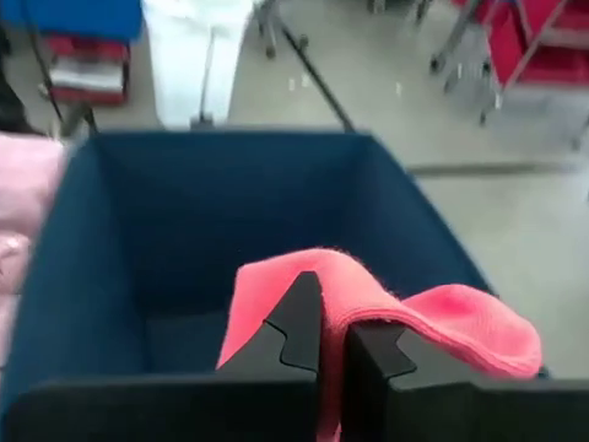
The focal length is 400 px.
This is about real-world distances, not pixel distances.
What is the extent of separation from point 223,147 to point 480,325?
28.2 cm

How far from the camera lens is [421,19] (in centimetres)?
378.8

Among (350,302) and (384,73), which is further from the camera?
(384,73)

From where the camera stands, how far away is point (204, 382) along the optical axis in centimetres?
3.5

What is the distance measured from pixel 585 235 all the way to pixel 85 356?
251.0 centimetres

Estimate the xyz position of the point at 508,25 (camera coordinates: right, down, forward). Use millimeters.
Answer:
(1361, -1246, 2559)

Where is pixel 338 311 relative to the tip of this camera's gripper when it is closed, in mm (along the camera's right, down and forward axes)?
(1, 0, -24)

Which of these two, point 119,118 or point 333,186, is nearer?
point 333,186

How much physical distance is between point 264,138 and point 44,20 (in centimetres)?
175.2

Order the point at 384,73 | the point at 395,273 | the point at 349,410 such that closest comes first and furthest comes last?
1. the point at 349,410
2. the point at 395,273
3. the point at 384,73

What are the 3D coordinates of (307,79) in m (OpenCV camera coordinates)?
(0.081, -0.913, 2.577)

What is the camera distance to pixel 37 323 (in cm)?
21.1

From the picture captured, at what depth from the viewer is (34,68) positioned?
194.3cm

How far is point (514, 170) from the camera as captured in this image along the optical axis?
2.412 meters

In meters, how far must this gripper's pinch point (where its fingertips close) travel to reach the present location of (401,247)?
0.258

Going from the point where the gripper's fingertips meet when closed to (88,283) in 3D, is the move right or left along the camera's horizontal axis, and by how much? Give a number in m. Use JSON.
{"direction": "left", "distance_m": 0.160}

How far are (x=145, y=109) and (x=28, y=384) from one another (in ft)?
6.434

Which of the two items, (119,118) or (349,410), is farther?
(119,118)

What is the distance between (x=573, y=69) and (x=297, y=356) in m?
3.320

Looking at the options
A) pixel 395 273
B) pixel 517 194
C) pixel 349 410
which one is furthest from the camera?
pixel 517 194

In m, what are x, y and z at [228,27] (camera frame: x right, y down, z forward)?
(-0.268, -0.786, 1.615)

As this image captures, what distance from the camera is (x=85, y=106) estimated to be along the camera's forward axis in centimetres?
184.6

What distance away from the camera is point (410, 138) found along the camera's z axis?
238.2 cm

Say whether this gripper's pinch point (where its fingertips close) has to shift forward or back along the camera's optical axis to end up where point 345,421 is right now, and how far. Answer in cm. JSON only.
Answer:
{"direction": "back", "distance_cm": 2.6}

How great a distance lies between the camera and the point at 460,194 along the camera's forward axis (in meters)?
2.133

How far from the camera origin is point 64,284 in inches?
9.84

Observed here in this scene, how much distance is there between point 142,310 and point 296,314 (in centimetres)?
42.3
